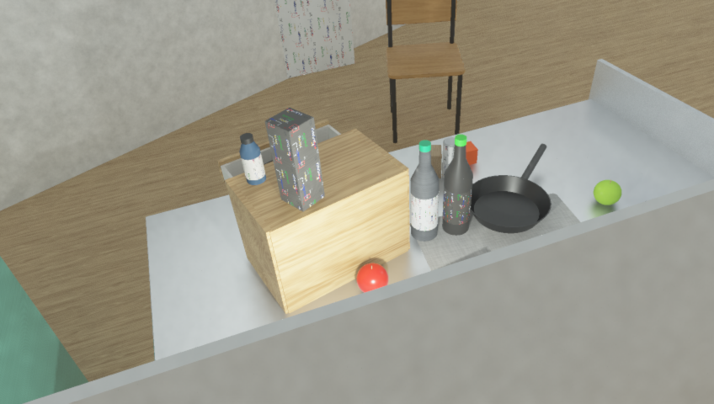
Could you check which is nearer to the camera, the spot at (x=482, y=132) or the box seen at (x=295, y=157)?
the box seen at (x=295, y=157)
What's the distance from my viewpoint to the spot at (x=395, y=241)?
about 1.39 metres
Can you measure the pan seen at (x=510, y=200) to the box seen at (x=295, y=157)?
about 0.77 metres
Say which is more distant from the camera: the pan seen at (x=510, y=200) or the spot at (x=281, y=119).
the pan seen at (x=510, y=200)
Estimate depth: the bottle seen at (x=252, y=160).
about 1.23 metres
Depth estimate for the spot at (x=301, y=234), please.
about 1.19 metres
